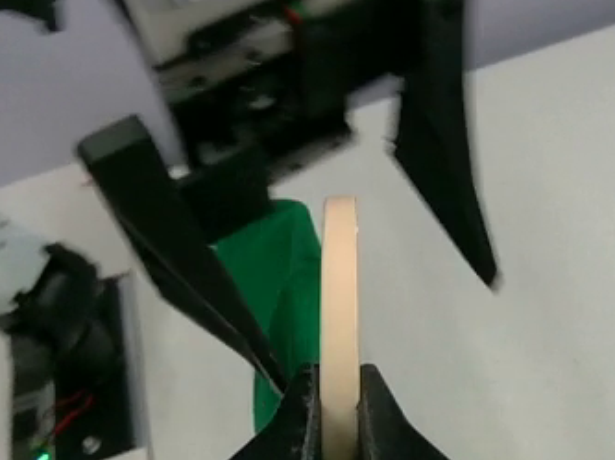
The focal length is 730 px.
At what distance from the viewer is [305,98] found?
25.4 centimetres

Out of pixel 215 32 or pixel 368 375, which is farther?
pixel 215 32

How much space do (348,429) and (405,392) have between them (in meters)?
0.508

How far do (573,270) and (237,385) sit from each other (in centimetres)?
32.2

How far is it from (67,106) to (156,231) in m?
0.645

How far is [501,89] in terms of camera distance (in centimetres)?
82.5

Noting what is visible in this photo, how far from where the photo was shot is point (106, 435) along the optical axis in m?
0.631

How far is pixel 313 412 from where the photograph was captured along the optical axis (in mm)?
112

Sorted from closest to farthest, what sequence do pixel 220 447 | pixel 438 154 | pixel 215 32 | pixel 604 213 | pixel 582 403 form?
pixel 215 32 → pixel 438 154 → pixel 582 403 → pixel 220 447 → pixel 604 213

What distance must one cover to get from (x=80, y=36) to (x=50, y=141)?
0.143 meters

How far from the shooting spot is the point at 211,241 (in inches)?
10.76

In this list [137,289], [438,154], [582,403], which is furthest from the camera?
[137,289]

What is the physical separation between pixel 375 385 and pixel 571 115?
718 millimetres

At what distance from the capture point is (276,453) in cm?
9.5

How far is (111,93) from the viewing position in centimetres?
82.9

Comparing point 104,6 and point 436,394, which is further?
point 104,6

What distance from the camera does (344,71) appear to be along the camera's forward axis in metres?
0.255

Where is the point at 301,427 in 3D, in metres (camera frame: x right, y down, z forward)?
(-0.001, 0.029, 0.104)

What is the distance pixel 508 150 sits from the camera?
2.497ft

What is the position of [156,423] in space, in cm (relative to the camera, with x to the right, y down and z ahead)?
(-13.3, 17.2, 64.2)

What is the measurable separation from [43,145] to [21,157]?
0.032 metres

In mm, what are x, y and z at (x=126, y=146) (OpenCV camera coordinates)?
(-53, -24, 217)

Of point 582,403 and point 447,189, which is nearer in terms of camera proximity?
point 447,189
